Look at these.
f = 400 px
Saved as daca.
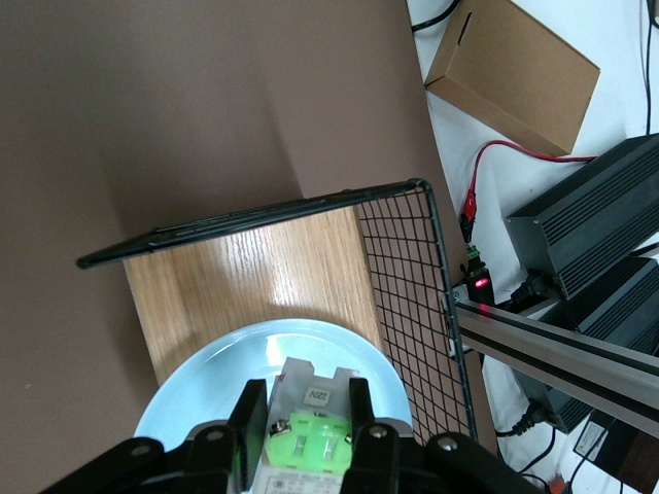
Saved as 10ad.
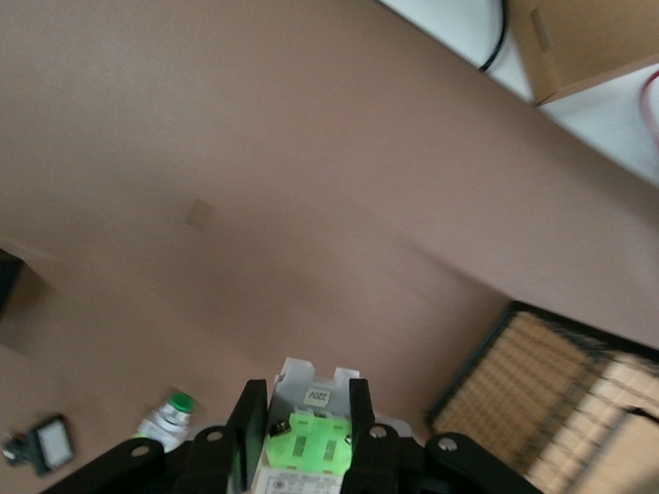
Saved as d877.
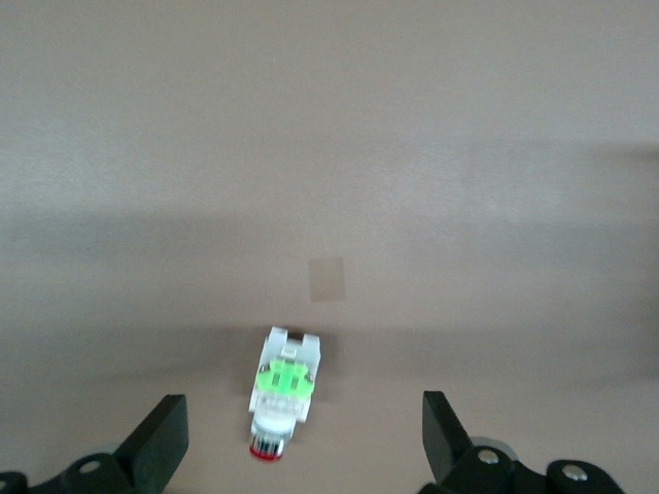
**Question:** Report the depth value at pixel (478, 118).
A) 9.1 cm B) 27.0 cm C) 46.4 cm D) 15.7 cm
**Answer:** B

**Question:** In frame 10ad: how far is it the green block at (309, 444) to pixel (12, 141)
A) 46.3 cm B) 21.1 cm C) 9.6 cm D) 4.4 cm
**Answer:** A

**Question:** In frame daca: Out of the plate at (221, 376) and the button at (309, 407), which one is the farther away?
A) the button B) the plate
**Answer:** B

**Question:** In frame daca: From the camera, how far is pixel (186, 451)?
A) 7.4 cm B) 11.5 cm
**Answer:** B

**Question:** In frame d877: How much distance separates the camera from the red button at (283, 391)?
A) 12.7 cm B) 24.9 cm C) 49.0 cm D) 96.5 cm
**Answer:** B

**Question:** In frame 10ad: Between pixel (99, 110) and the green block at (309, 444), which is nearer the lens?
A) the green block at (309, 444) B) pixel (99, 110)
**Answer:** A

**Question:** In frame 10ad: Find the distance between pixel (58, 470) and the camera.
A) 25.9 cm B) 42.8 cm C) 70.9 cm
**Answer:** B

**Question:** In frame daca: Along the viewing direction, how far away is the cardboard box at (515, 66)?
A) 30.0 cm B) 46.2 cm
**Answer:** B

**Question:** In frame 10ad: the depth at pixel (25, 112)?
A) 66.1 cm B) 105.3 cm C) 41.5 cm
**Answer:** C

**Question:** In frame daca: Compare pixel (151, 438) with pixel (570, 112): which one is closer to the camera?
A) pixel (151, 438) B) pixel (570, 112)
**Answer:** A

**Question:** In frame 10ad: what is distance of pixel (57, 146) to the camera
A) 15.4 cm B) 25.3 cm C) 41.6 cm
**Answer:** C

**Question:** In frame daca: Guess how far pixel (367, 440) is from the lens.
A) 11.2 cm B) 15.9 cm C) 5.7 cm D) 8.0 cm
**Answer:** A

